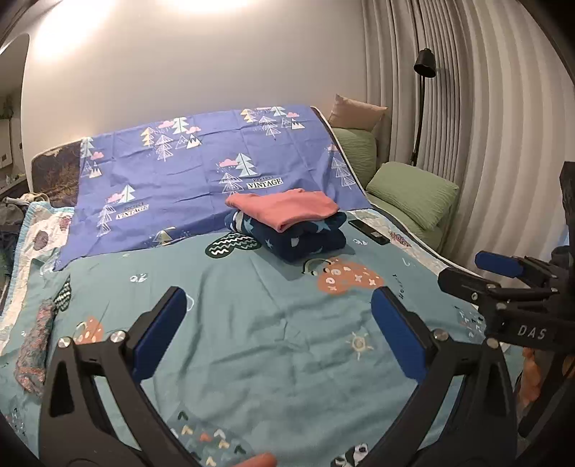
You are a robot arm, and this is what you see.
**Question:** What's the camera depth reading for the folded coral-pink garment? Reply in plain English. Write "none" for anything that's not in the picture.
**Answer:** Roughly 18.3 inches from the viewpoint.

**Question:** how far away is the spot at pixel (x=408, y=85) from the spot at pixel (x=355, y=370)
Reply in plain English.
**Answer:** Best guess: 59.9 inches.

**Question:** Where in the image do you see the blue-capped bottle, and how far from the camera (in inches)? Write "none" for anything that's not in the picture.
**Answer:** none

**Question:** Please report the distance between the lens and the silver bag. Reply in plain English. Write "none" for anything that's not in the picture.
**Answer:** none

